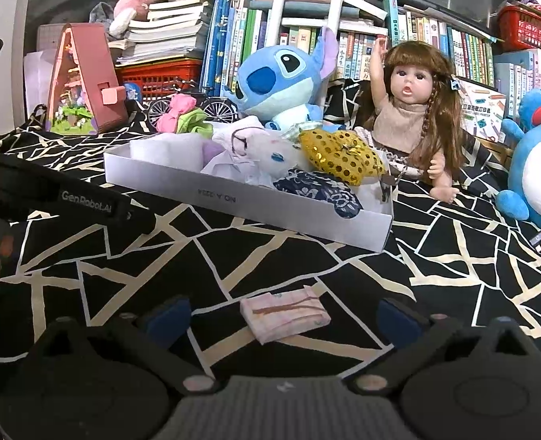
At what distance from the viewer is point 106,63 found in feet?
1.687

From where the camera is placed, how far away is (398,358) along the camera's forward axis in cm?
6.7

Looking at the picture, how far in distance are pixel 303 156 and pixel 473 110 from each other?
0.378 metres

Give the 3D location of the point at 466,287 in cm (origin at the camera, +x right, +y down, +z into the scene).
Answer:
(15.9, 5.4, 19.9)

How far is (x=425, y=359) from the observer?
65 mm

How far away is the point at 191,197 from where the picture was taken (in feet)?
0.895

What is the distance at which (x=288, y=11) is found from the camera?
1.564 feet

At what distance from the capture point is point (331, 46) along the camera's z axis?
1.448 feet

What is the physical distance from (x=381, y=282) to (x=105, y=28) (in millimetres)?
738

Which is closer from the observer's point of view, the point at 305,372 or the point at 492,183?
the point at 305,372

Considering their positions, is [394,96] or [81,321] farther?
[394,96]

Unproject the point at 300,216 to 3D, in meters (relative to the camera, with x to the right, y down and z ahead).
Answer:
(0.024, -0.003, 0.243)

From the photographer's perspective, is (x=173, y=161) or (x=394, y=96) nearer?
(x=173, y=161)

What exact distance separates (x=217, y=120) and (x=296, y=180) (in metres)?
0.358

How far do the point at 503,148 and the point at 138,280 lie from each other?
0.601 meters

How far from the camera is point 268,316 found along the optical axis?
0.502 feet

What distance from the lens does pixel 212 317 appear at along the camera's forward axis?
0.162m
